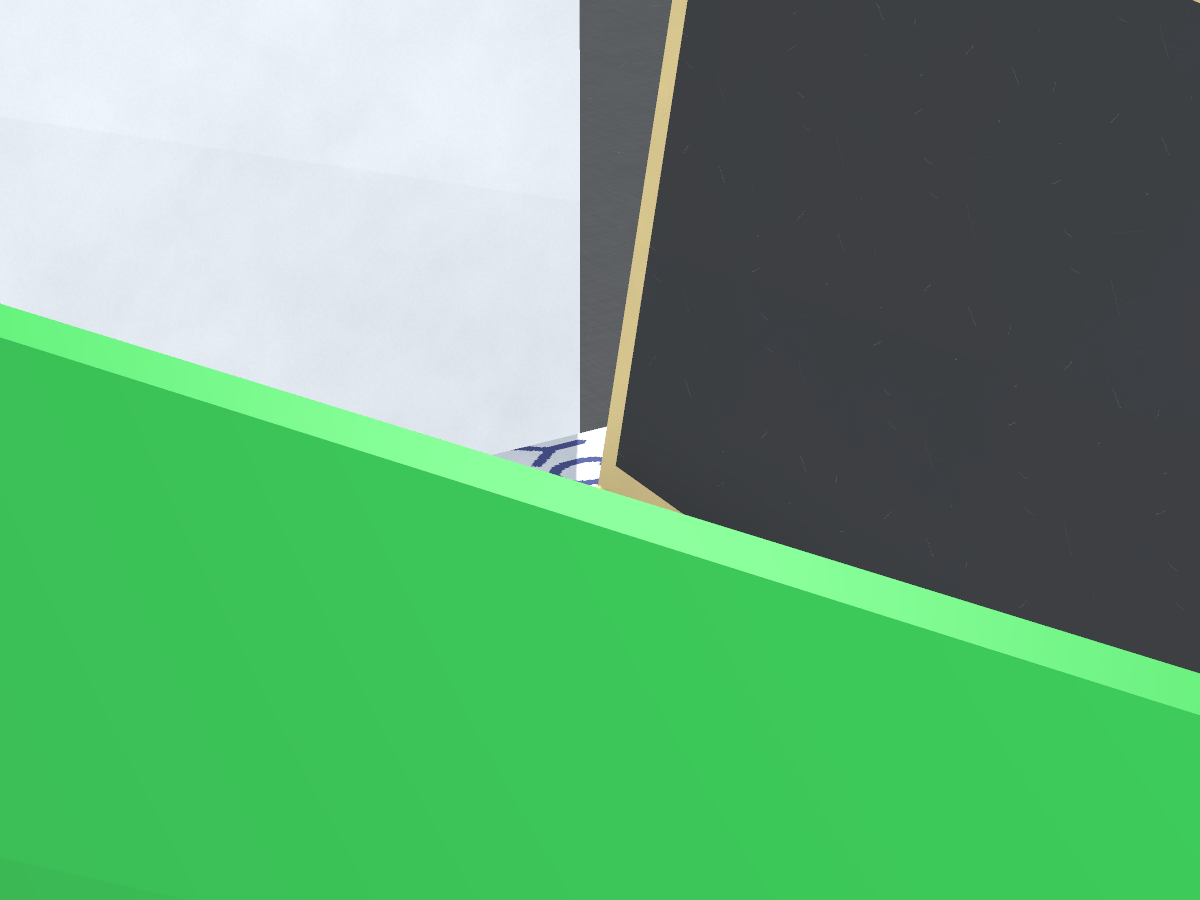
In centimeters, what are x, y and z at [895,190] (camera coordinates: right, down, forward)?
(7.8, -6.8, 106.3)

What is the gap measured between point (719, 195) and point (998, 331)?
139 mm

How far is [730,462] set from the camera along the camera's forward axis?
1139mm

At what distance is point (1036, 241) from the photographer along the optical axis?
3.312ft

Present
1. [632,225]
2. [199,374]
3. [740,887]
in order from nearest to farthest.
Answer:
[740,887]
[199,374]
[632,225]

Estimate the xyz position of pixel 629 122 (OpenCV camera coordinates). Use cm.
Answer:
(3.3, -36.7, 452.5)

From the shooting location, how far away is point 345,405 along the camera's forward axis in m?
1.27

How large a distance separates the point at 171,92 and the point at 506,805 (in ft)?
1.77

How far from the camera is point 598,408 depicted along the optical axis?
374.3 centimetres

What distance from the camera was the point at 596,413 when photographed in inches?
146.90

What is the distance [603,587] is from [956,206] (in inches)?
15.53

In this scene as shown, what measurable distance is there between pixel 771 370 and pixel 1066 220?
0.14 metres

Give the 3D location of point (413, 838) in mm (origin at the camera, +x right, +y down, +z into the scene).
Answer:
(-33, 68, 712)

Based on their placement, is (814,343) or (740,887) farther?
(814,343)

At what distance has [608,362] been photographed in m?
3.85

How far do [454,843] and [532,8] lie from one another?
0.59m

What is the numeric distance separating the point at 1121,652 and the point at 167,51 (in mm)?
628

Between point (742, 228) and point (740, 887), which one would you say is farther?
point (742, 228)

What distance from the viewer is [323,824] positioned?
2.380 feet

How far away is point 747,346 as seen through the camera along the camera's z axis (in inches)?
44.44

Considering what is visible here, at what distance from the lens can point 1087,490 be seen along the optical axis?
0.99 meters

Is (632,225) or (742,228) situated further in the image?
(632,225)

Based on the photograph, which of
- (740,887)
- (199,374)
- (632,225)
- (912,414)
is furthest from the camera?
(632,225)
